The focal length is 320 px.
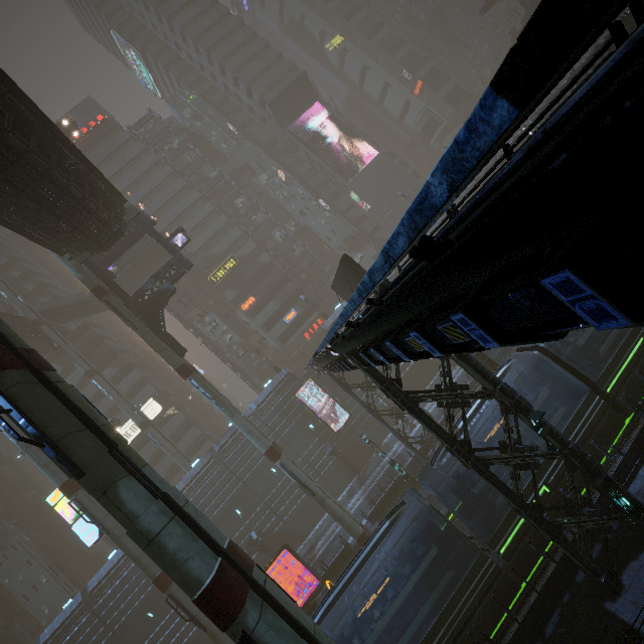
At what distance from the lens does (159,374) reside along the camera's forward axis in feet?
175

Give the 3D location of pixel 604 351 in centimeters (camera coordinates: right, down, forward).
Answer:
(1290, 136, 1472)

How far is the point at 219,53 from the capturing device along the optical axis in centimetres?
5312

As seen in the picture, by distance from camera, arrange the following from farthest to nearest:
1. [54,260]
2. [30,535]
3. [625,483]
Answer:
[54,260] → [30,535] → [625,483]

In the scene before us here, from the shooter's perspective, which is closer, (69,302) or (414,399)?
(414,399)

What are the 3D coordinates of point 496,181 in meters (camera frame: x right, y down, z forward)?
(0.98, -0.79, 1.81)

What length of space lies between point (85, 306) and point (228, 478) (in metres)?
29.4

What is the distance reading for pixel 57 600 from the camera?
4362 cm

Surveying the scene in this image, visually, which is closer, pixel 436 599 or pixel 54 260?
pixel 436 599

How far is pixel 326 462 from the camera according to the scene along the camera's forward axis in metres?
35.7

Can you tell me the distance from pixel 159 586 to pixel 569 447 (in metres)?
25.7

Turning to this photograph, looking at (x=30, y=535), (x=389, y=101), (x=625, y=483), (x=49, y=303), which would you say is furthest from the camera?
(x=389, y=101)

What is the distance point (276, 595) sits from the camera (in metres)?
9.66

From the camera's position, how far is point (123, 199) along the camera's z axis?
23281mm

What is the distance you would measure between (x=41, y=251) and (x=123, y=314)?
174ft

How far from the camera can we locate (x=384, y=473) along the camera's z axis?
3020 cm

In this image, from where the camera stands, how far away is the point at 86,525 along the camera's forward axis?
2242cm

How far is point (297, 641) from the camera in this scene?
8.67 m

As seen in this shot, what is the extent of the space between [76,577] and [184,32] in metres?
86.2

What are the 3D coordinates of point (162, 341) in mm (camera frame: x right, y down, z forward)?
(-12700, 1562, 25641)

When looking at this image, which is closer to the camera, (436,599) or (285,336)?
(436,599)

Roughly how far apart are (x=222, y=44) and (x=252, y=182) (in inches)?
909

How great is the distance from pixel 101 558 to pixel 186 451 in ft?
84.6
